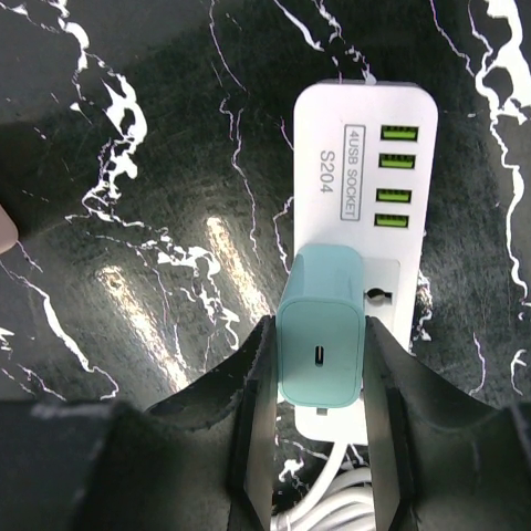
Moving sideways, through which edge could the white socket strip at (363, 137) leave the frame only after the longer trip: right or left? left
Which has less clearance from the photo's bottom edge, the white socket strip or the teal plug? the teal plug
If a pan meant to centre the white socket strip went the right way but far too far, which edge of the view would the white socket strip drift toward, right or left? left
